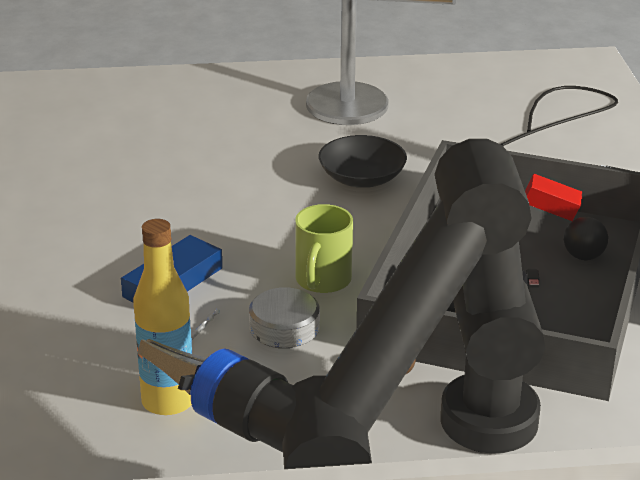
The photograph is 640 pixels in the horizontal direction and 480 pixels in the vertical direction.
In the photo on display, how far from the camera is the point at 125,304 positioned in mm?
1748

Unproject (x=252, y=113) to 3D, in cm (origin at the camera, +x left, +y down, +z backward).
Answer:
(10.4, -19.5, -217.4)

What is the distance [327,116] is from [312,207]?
0.39 metres

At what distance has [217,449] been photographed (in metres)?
1.52

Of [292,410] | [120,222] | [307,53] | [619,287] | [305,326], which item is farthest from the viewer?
[307,53]

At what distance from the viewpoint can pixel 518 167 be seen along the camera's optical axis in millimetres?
1925

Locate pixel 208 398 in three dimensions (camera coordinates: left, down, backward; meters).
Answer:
(0.109, 0.156, -1.381)

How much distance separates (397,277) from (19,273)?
0.64 meters

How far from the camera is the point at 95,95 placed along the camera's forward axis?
7.291 feet

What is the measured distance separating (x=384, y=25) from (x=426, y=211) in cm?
243.7

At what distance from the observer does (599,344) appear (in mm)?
1560

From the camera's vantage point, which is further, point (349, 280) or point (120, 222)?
point (120, 222)

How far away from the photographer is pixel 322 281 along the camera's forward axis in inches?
69.35

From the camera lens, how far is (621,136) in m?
2.12

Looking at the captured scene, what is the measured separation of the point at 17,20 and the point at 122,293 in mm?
2699

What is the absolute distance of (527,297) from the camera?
148.1 cm

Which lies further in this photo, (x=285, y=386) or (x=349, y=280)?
(x=349, y=280)
